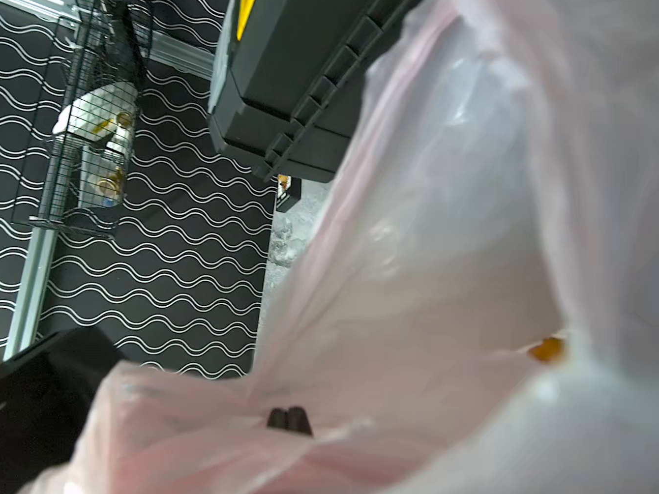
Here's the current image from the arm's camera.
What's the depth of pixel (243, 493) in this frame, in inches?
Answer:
2.7 in
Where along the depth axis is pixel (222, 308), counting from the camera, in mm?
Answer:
666 mm
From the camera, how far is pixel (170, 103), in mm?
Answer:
632 mm
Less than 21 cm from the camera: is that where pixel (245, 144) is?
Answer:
No
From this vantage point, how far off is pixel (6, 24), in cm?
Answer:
48.8 cm
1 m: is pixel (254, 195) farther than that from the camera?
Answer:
No
